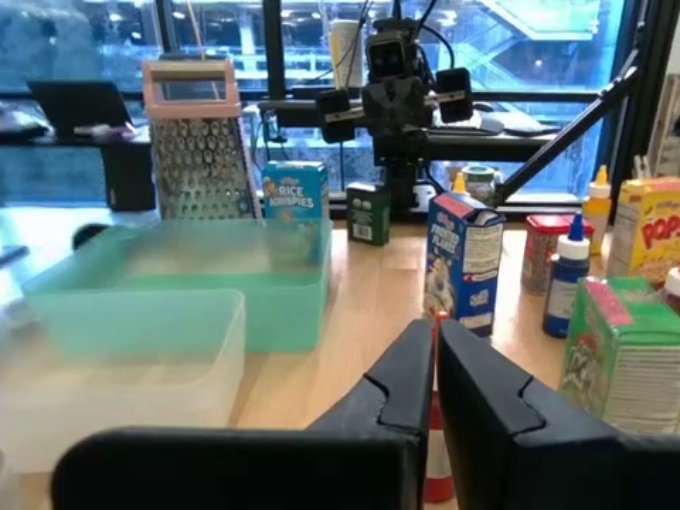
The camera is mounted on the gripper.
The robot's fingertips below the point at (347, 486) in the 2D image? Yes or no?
no
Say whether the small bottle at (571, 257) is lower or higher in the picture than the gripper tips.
higher
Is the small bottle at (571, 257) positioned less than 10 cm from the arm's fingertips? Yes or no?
no
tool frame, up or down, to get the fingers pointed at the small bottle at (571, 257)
down
